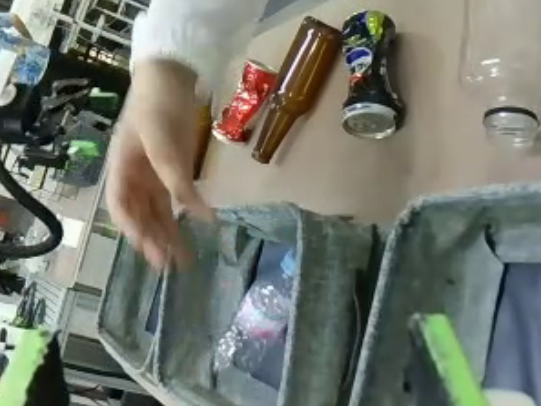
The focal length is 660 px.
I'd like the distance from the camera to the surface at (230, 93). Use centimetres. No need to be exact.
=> About 107 cm.
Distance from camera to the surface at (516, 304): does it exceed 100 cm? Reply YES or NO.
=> NO.
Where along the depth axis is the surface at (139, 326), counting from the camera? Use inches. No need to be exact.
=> About 43 in.
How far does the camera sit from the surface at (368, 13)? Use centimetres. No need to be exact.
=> About 66 cm.
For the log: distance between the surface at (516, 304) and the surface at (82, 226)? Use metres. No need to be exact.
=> About 2.12 m.
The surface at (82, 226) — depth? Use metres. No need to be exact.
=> About 2.38 m.
